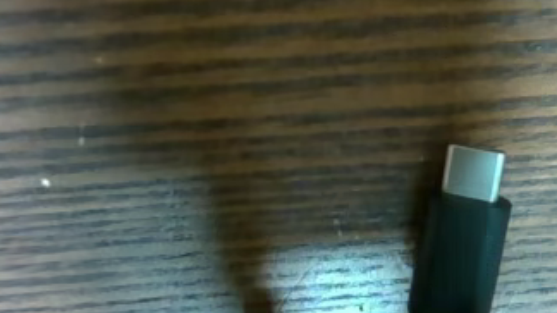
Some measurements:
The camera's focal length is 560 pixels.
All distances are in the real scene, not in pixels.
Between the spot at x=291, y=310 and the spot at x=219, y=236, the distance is 2 cm.
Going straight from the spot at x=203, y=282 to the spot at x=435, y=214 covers 4 cm.
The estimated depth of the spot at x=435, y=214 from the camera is 8 cm.
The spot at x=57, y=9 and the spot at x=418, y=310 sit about 7 cm from each other.
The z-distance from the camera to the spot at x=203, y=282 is 9 cm.
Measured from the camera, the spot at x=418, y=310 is 9 cm away.
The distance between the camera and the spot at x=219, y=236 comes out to 9 cm.
